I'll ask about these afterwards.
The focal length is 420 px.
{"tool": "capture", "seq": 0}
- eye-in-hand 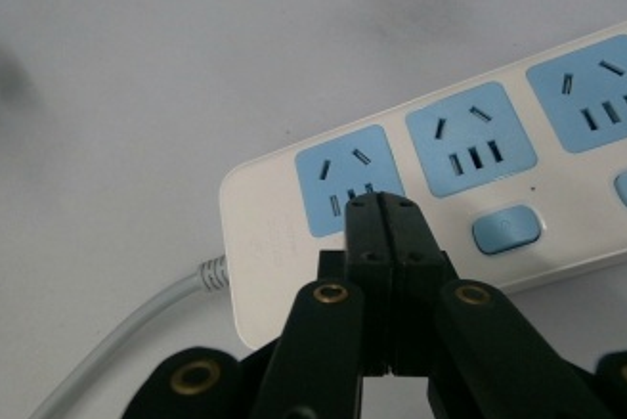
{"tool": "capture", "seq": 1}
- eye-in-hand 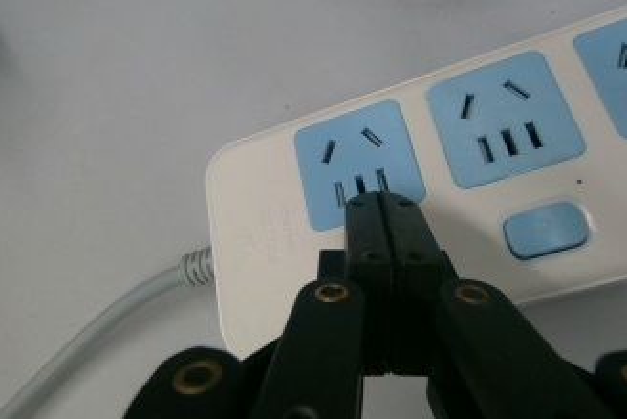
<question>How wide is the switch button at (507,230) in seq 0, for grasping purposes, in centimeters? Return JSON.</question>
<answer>{"answer_cm": 1.1}</answer>
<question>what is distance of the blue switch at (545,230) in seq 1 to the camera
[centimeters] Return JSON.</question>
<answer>{"answer_cm": 10.1}</answer>
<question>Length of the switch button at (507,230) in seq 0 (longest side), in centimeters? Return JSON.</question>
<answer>{"answer_cm": 1.9}</answer>
